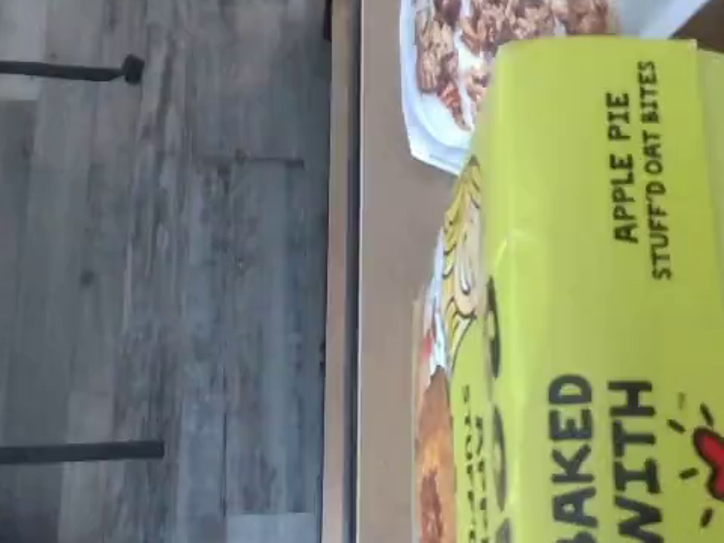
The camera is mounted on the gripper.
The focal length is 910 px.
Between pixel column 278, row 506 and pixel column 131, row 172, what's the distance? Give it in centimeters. It comes to 42.7 centimeters.
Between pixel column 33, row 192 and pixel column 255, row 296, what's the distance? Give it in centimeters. It comes to 28.2 centimeters.
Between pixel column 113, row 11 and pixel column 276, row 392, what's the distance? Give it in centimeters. It comes to 52.7 centimeters.
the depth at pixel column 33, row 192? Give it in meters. 1.080 meters from the camera.
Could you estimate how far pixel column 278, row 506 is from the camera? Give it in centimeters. Roughly 96.9 centimeters from the viewpoint.
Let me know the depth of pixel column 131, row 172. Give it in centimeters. 109.6 centimeters or so.
